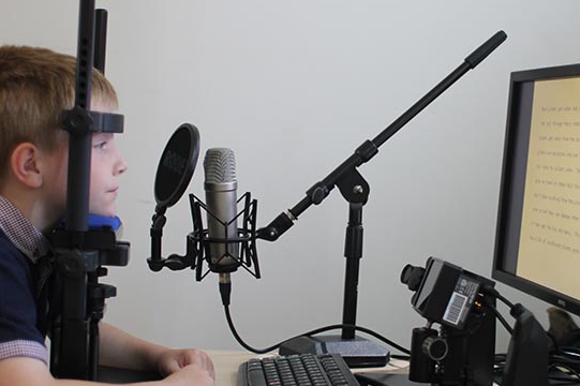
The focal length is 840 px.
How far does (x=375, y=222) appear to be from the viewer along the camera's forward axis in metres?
2.05

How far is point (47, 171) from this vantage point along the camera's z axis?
3.84 ft

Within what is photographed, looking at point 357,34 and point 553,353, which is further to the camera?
point 357,34

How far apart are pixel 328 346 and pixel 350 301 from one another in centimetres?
10

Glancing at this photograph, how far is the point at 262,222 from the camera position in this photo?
6.53 feet

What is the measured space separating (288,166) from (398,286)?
15.9 inches

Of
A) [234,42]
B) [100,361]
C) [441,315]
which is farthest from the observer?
[234,42]

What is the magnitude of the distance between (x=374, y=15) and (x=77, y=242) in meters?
1.17

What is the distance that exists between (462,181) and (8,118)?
1.20m

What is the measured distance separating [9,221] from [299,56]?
3.27ft

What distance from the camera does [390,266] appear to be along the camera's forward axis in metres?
2.06

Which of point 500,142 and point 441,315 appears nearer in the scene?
point 441,315

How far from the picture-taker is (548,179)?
1.25 metres

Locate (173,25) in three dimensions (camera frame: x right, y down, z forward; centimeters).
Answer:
(-27, -39, 195)

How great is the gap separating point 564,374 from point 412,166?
2.69 feet

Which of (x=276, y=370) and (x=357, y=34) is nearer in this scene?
(x=276, y=370)

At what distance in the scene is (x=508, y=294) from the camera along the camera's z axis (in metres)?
2.09

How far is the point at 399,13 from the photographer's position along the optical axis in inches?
78.7

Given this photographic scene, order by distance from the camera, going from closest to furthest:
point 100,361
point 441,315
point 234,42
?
point 441,315 < point 100,361 < point 234,42

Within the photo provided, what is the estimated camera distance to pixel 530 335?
992 millimetres

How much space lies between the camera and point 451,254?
2.07m

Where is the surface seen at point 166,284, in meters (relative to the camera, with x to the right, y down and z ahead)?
(-0.30, 0.22, 2.02)

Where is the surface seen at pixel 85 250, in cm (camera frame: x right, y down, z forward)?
(-25, 7, 105)
